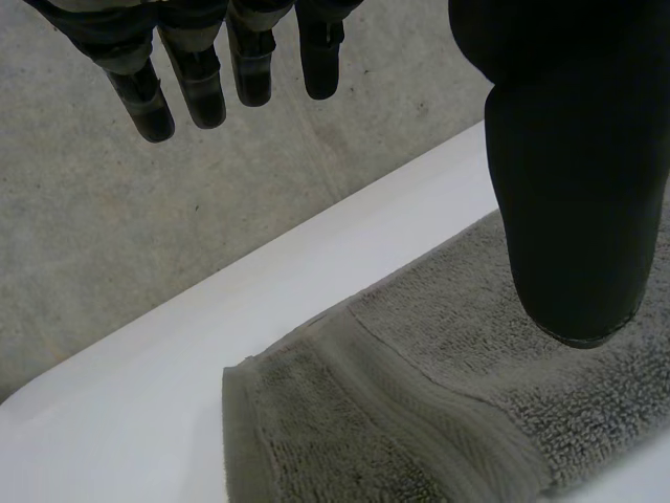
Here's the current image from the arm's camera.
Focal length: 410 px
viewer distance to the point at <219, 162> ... 24.1 in
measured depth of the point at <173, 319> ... 21.3 in
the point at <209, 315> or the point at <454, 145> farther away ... The point at <454, 145>
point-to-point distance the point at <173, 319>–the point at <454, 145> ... 20.9 in
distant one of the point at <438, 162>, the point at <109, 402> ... The point at <438, 162>
